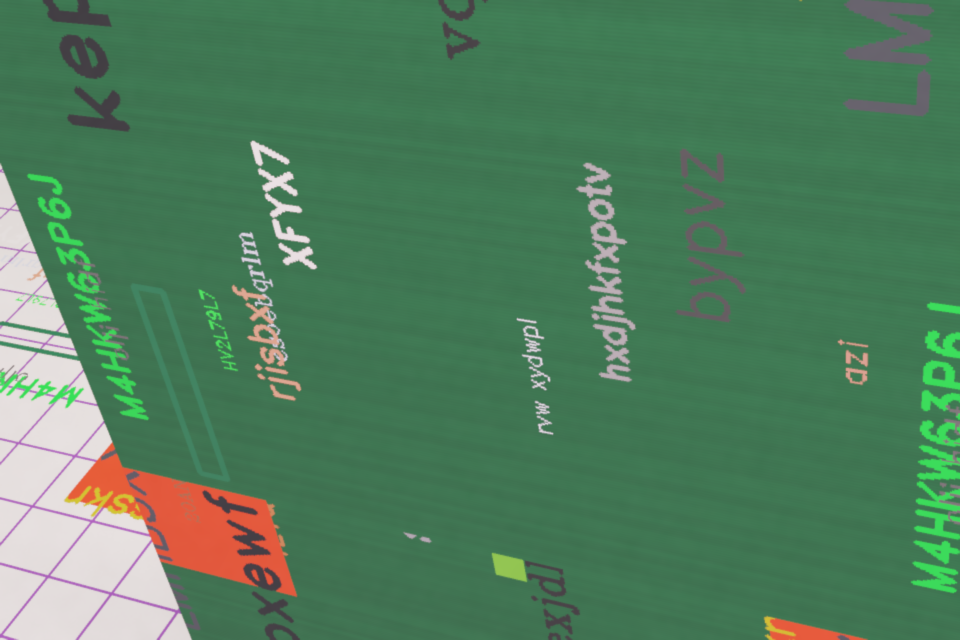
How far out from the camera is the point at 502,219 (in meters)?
0.26

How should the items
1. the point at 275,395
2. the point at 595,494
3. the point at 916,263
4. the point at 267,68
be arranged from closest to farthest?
the point at 916,263
the point at 267,68
the point at 595,494
the point at 275,395

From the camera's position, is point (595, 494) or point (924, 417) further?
point (595, 494)

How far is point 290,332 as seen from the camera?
0.987 feet

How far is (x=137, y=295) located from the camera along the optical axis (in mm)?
313

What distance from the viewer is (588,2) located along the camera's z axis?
0.736 feet

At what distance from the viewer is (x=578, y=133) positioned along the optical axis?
0.24 meters

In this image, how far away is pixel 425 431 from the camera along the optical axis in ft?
0.99

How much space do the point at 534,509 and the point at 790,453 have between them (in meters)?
0.06

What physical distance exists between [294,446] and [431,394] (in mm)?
44

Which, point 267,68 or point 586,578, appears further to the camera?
point 586,578

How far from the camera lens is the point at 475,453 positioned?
0.989 feet

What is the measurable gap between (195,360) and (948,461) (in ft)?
0.51

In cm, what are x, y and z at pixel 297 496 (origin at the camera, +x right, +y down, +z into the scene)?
(-4.1, 3.9, 33.6)

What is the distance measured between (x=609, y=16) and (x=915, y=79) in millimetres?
45

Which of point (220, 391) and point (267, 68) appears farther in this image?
point (220, 391)

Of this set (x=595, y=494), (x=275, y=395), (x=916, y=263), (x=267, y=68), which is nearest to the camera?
(x=916, y=263)

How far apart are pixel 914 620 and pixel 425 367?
10.3cm

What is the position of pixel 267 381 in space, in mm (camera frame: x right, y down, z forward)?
(-44, 13, 314)

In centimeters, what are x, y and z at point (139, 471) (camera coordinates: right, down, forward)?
(-8.0, 3.6, 35.6)

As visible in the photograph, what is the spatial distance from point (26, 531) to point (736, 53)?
343 millimetres

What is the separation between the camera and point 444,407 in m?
0.30

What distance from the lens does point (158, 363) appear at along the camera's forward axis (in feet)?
1.07
